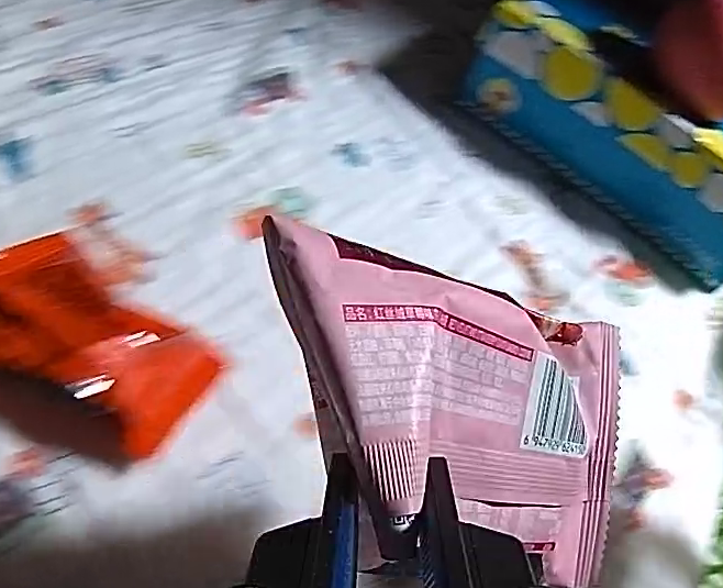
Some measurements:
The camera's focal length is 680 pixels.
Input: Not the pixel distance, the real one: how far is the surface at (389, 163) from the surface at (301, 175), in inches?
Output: 2.3 inches
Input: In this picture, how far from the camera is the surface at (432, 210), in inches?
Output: 14.2 inches
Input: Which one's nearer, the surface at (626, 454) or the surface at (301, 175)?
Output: the surface at (626, 454)
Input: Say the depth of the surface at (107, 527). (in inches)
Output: 8.0 inches
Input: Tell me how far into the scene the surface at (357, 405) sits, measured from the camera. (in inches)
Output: 4.8 inches
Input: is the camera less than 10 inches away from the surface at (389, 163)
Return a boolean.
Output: false
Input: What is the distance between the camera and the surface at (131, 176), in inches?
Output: 11.9 inches
